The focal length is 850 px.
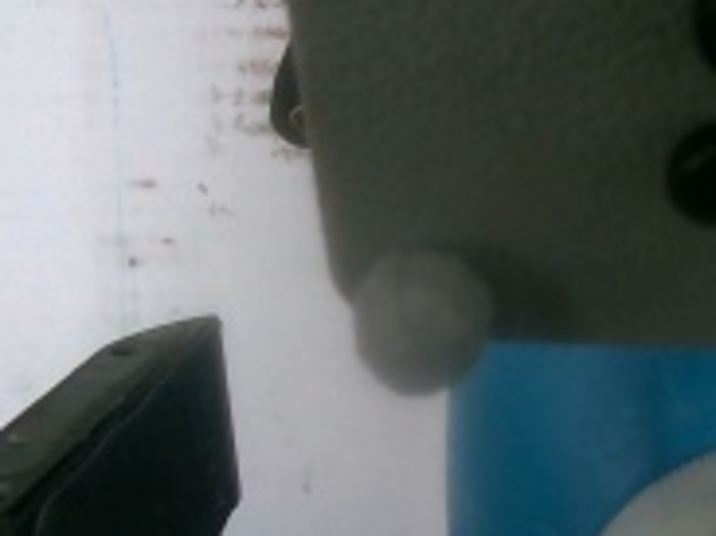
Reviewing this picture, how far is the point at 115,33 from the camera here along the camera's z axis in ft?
1.135

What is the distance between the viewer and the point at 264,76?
33.8 centimetres

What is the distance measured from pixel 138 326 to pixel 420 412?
0.390 feet

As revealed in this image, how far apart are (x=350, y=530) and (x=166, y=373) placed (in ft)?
0.953

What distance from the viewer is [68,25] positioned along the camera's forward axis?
0.349 metres

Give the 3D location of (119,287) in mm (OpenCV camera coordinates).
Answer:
(-93, 8, 361)

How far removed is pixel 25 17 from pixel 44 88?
2.7cm

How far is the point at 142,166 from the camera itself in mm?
352

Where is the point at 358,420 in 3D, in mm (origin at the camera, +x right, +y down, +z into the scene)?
(1, 63, 352)

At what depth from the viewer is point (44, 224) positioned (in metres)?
0.363

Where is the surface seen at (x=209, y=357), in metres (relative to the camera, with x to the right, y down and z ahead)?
(-0.016, 0.010, 0.096)

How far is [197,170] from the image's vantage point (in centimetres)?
34.8

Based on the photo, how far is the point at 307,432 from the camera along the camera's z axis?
357mm

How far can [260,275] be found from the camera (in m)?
0.350

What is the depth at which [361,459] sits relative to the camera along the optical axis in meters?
0.354
